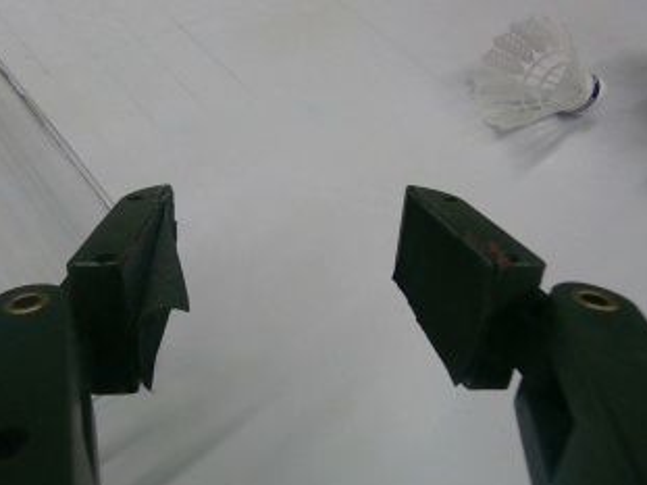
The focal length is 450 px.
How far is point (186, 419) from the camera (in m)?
0.17
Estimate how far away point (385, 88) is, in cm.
29.0
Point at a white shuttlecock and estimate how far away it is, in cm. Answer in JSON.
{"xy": [533, 84], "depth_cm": 29.9}
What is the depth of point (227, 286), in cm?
20.3
